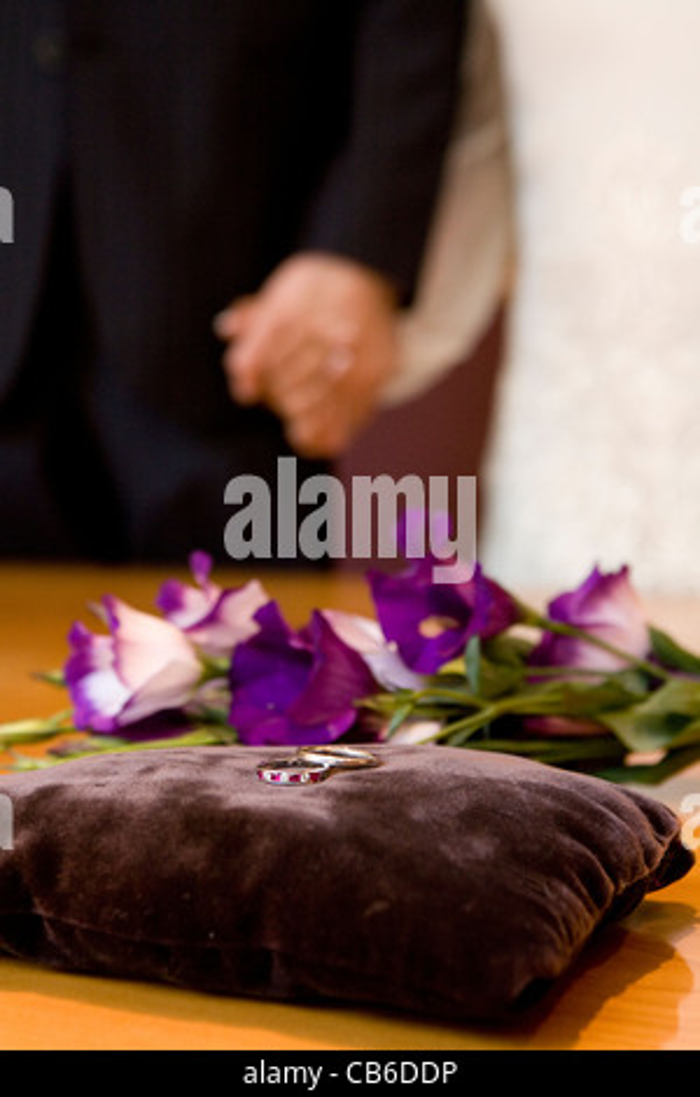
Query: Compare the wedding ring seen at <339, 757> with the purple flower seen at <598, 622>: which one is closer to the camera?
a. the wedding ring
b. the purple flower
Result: a
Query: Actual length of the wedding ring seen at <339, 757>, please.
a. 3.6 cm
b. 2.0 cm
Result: b
